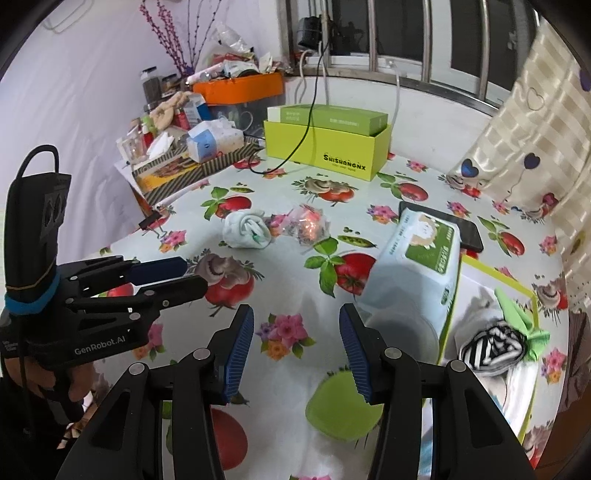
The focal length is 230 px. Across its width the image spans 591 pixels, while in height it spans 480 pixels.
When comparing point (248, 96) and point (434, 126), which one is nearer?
point (434, 126)

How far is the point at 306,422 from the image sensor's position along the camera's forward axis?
0.533 ft

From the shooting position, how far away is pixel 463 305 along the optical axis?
22.3cm

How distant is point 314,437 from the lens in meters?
0.15

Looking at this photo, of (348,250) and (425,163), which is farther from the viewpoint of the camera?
(425,163)

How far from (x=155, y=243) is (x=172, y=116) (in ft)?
1.86

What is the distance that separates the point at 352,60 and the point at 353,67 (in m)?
0.02

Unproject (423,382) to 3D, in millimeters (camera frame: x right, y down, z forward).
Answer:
(47, 48, 63)

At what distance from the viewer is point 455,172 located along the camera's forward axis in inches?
16.60

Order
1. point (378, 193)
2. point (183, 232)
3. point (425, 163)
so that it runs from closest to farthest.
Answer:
point (183, 232), point (378, 193), point (425, 163)

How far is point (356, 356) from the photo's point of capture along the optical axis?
3.34 inches

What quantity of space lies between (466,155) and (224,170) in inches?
22.55

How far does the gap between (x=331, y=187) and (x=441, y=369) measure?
1.271ft

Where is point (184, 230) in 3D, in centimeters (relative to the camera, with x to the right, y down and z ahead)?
(-18.7, -3.4, 35.4)

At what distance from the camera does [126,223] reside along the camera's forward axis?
0.96 meters

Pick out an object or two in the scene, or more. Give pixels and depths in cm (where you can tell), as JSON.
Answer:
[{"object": "green lid", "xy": [341, 404], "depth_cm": 12.6}, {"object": "yellow-rimmed tray", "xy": [491, 275]}, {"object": "green cloth", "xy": [519, 317]}, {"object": "black-and-white striped roll", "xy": [493, 347]}, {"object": "phone", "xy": [467, 229], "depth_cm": 31.0}]

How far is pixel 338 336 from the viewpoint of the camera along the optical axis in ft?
0.73

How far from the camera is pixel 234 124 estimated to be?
58.2cm
